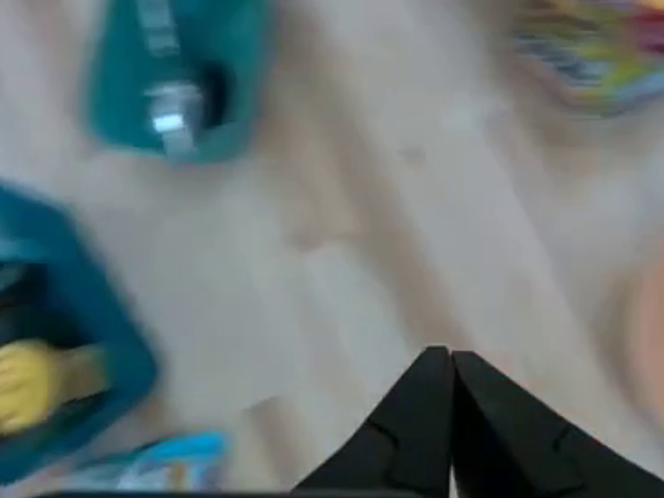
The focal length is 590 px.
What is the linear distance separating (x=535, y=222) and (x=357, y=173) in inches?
4.99

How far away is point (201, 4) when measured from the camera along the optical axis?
426 millimetres

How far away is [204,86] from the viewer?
433 mm

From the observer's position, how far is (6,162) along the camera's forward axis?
0.51 m

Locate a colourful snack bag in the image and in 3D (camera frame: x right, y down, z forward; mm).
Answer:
(635, 9), at (135, -106, 251)

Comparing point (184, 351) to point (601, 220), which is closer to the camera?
point (601, 220)

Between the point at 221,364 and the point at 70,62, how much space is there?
0.27m

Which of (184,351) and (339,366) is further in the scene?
(184,351)

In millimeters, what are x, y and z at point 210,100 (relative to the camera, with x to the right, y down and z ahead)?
(-84, -104, 432)

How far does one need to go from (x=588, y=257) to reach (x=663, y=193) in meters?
0.06

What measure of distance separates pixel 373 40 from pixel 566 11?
0.476 feet

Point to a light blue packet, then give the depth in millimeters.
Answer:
(160, 462), 420 millimeters

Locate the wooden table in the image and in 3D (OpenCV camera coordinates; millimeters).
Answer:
[359,199], at (20, -35, 414)

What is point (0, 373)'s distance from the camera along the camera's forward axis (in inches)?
14.01

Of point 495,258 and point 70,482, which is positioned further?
point 70,482

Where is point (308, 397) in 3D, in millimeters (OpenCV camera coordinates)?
(-15, 104, 413)

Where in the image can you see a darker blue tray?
(53, 337)

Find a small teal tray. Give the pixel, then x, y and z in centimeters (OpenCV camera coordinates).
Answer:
[179, 44], at (-10.6, -14.4, 43.5)

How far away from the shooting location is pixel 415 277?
1.302 ft

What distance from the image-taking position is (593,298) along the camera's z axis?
1.181 feet

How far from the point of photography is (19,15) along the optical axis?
1.690 feet

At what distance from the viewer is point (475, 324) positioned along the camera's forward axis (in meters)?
0.38
